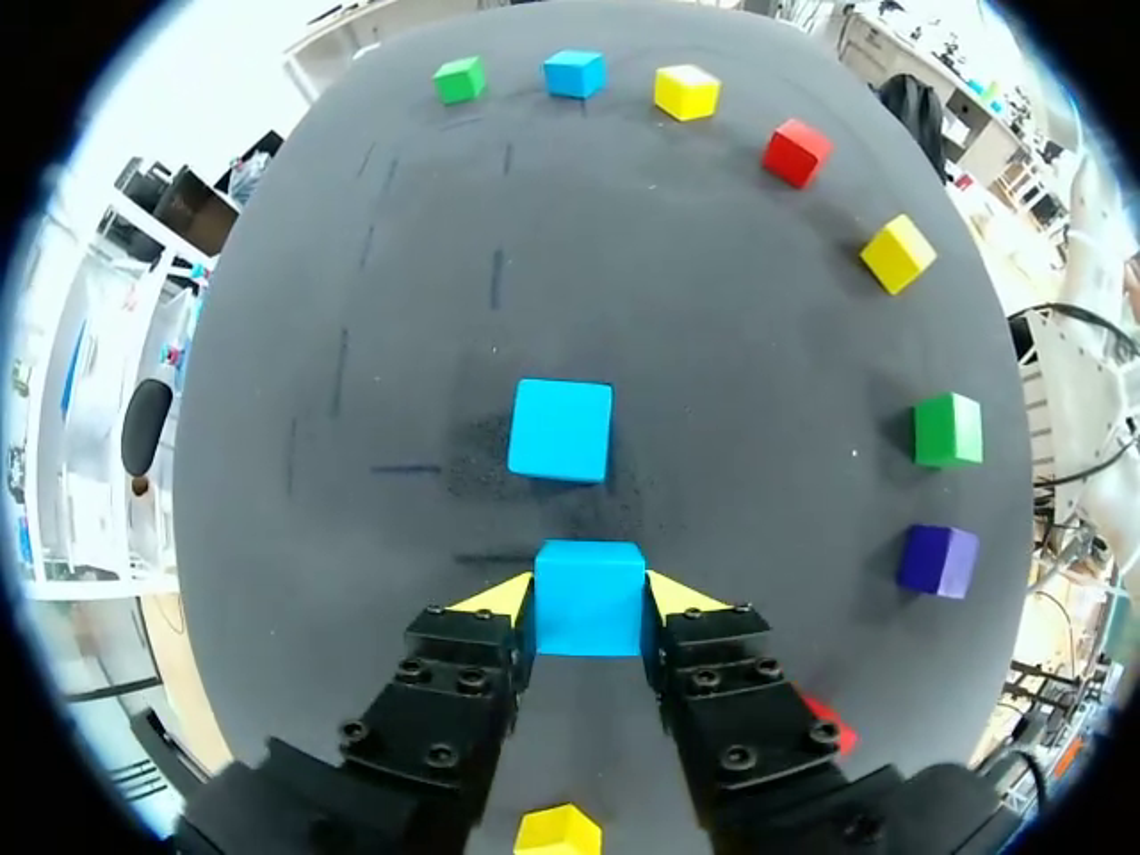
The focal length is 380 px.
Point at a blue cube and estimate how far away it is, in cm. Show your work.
Location: (560, 426)
Edges: (555, 478), (564, 382)
Size in pixels = √((564 − 555)² + (478 − 382)²) = 96 px
Real size ≈ 3.0 cm
Depth = focal length × real size ÷ size in pixels = 380 × 3.0 ÷ 96 = 11.9 cm
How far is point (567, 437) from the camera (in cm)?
11.4
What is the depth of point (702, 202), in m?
0.160
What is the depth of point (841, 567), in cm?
12.9
